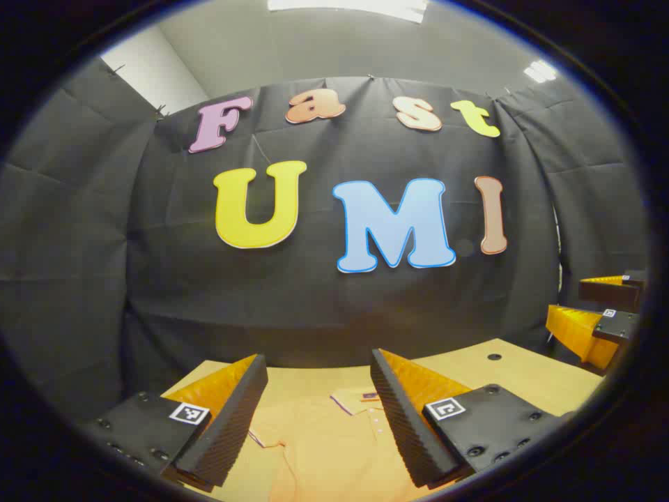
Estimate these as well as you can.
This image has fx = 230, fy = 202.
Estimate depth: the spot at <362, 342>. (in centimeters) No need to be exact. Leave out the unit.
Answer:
69
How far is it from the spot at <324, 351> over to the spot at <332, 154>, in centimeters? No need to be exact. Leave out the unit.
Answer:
82
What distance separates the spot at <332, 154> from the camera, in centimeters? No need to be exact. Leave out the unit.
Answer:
80
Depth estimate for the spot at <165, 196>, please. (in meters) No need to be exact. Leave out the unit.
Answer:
0.76
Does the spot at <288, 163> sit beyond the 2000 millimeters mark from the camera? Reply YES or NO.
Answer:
NO.
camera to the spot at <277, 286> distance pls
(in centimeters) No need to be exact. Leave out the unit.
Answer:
70
